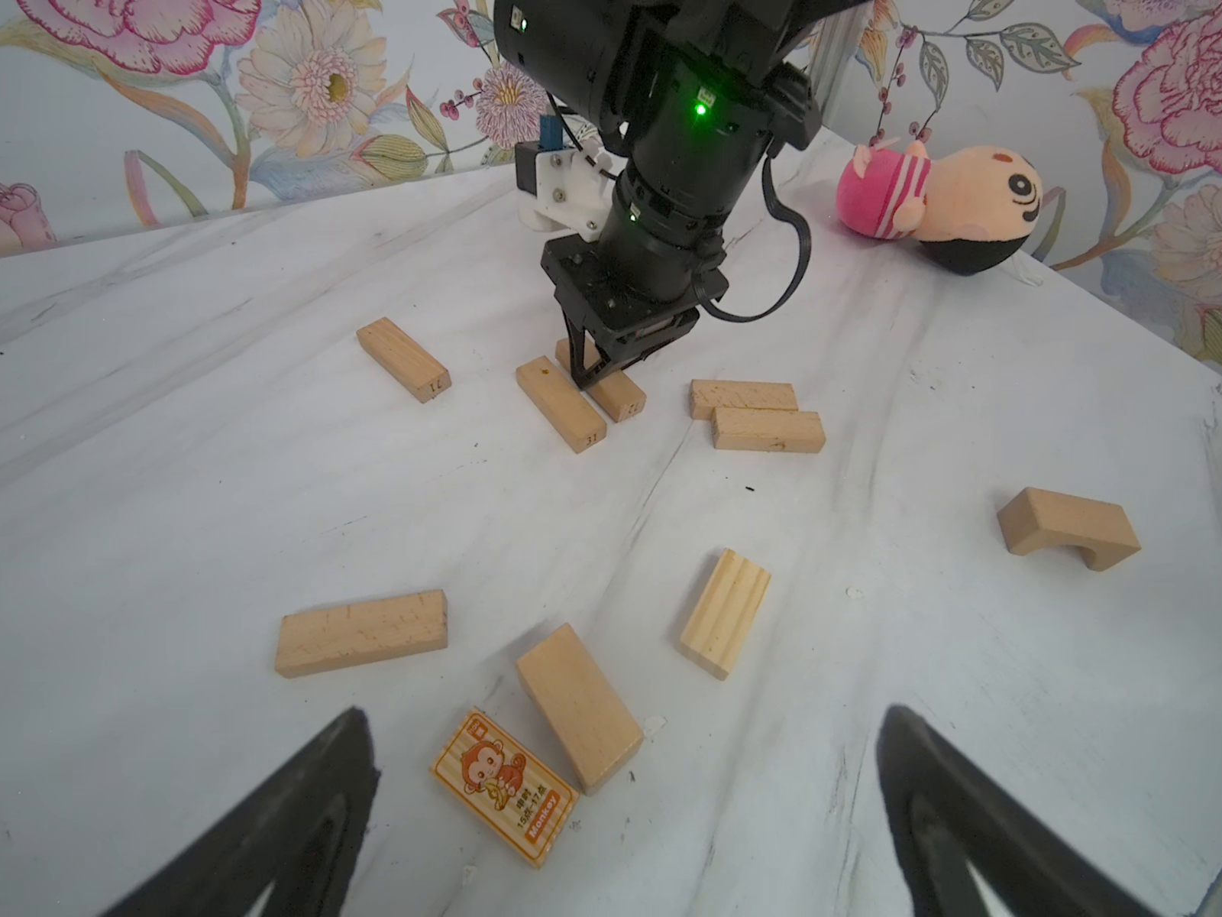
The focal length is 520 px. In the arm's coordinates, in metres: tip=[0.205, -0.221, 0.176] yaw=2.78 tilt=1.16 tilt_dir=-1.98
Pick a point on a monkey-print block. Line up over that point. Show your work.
Monkey-print block: at (505, 785)
Going straight down, the gripper lands at: (587, 833)
Offset right in the picture: about -0.035 m
Offset up in the picture: about 0.014 m
Picture right, in the arm's axes = (cos(yaw), sin(yaw)) = (cos(2.78), sin(2.78)) = (-0.935, 0.354)
Picture up, in the arm's axes = (-sin(yaw), cos(yaw)) = (-0.354, -0.935)
Move = offset right * picture right + offset up * picture up = -0.035 * (-0.935, 0.354) + 0.014 * (-0.354, -0.935) = (0.028, -0.025) m
Target = tip + move = (0.205, -0.221) + (0.028, -0.025) = (0.233, -0.246) m
Length of the move = sqrt(0.028^2 + (-0.025)^2) = 0.038 m
Lined up before moving (within 0.02 m)? 0.038 >= 0.02, so no
